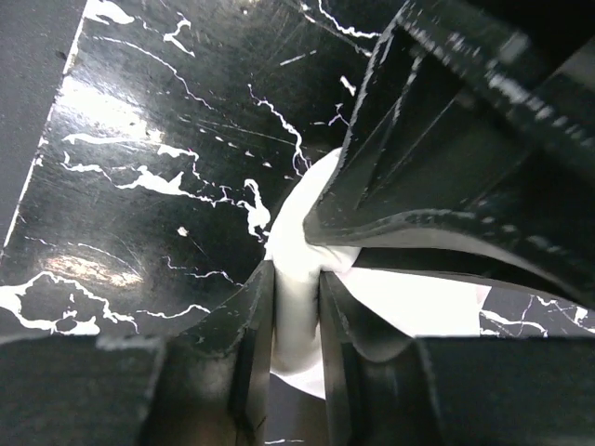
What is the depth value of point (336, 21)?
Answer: 0.135 metres
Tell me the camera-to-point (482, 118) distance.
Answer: 0.074 metres
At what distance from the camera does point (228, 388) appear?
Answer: 0.061 metres
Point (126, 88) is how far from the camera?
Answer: 0.123 metres
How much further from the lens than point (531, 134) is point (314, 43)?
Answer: 0.083 metres
